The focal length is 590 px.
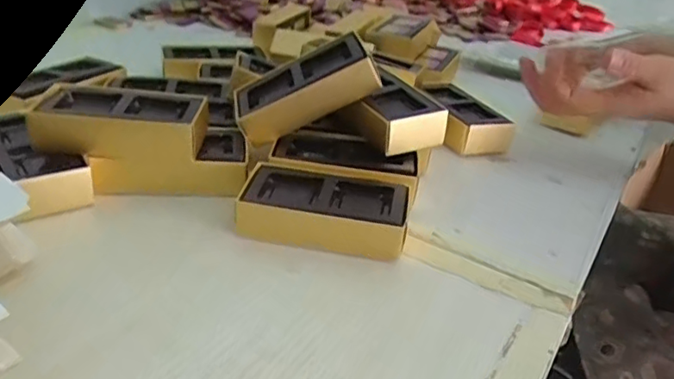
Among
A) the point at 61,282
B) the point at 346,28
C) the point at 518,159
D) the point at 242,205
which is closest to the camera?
the point at 61,282

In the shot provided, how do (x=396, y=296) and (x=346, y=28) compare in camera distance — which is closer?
(x=396, y=296)

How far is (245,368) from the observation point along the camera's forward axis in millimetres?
311

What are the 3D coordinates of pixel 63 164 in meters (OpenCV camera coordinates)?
(-0.196, -0.018, 0.423)

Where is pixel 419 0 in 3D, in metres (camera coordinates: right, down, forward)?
(0.153, -0.352, 1.099)

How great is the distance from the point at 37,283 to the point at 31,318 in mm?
27

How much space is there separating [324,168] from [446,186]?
11.2 cm

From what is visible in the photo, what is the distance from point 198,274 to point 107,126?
0.128m

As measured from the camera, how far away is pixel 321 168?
435 millimetres

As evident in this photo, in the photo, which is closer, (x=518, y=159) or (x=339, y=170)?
(x=339, y=170)

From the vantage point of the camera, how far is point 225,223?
16.42 inches

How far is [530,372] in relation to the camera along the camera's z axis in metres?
0.326

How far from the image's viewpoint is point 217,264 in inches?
14.90

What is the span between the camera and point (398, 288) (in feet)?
1.245

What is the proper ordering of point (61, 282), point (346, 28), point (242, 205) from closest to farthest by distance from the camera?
point (61, 282) < point (242, 205) < point (346, 28)

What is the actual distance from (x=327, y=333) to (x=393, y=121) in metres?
0.175

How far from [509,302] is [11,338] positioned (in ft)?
0.949

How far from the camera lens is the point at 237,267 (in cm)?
38.0

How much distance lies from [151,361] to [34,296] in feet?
0.289

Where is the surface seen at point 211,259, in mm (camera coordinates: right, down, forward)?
(-81, 45, 382)

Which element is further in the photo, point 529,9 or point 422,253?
point 529,9

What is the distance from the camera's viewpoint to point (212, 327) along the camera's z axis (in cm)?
33.5

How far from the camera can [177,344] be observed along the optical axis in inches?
12.64
